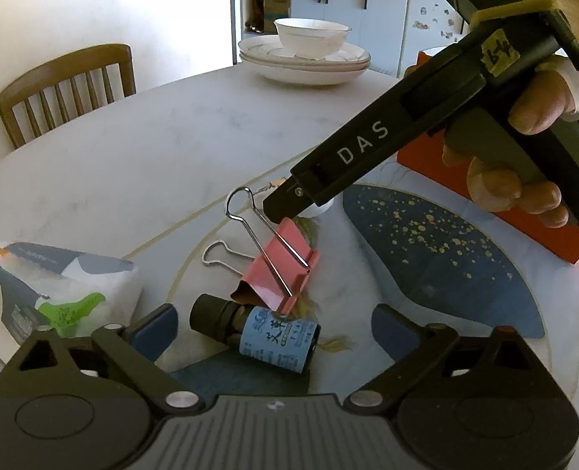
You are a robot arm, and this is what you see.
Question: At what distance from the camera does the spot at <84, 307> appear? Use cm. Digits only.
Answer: 11.3

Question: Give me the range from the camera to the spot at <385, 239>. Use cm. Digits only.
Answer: 21.0

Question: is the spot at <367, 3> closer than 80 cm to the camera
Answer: No.

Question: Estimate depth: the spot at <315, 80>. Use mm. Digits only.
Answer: 379

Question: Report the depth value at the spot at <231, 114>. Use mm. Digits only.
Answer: 339

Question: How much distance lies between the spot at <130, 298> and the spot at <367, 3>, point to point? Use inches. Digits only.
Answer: 90.4

